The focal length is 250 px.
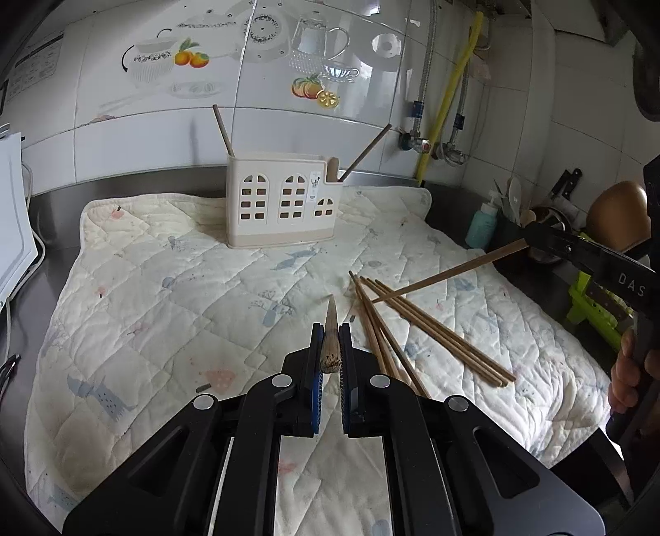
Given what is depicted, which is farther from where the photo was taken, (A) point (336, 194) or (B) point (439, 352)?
(A) point (336, 194)

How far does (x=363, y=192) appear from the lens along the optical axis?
0.53 meters

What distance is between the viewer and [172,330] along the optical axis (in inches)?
8.53

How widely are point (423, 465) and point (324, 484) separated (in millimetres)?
145

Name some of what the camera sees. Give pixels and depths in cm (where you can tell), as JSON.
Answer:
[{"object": "teal bottle", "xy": [482, 226], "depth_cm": 56.0}, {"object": "cream utensil holder", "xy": [285, 201], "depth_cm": 37.6}, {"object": "steel tabletop", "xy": [54, 214]}, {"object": "quilted mat", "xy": [173, 263], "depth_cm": 31.2}]

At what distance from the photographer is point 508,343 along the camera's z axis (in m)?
0.28

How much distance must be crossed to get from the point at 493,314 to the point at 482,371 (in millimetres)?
141

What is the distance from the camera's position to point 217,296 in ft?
0.91

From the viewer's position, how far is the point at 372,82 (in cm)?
42.8

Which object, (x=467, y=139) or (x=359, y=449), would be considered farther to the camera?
(x=467, y=139)

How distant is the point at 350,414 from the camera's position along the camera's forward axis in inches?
2.41

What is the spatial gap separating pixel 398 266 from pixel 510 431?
0.31m

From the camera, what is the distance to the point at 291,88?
1.250 feet

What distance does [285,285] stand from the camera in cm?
32.1

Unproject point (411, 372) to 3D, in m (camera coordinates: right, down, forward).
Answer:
(0.075, 0.101, 0.221)

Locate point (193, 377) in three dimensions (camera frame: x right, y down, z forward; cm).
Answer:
(-12.1, 9.6, 18.2)

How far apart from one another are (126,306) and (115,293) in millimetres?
36

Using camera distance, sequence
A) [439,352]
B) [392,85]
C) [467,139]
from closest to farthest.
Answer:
[439,352] → [392,85] → [467,139]
